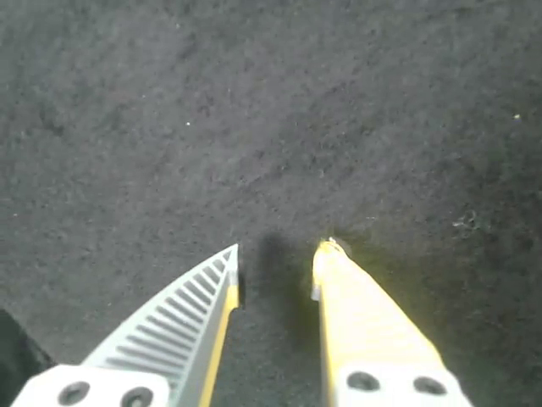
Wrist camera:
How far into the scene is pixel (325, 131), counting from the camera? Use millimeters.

138

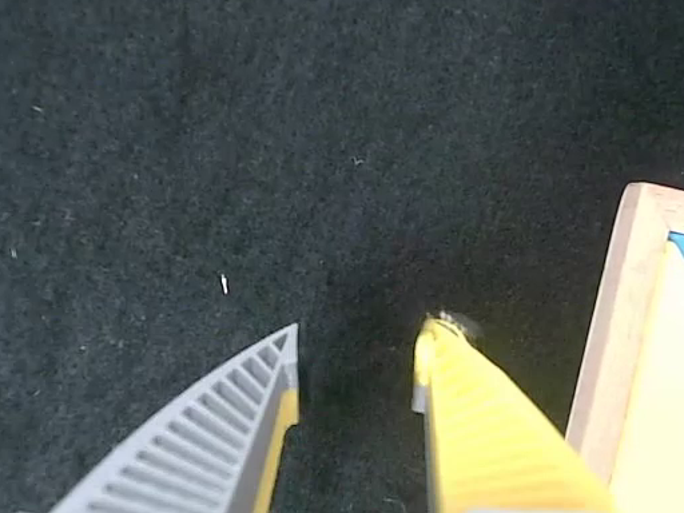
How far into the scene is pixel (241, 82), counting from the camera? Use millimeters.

140

